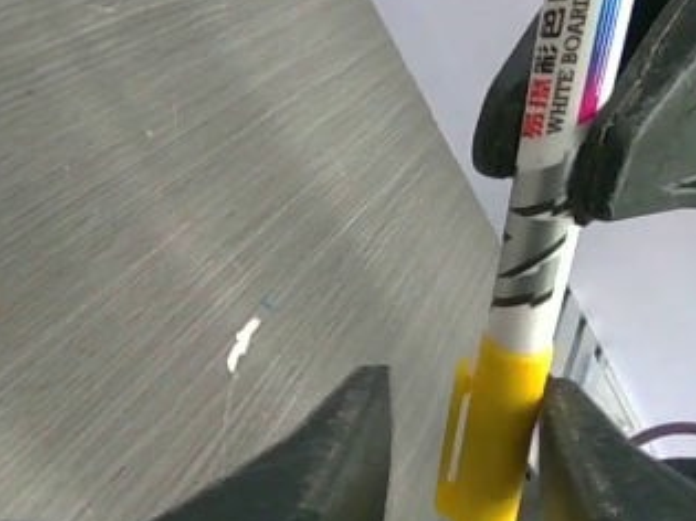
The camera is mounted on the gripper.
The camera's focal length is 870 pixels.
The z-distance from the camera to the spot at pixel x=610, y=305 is 679 mm.
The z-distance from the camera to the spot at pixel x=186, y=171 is 374 mm.
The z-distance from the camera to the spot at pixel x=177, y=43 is 398 mm.
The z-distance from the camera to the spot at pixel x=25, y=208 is 305 mm.
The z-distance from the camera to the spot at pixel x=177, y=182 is 369 mm.
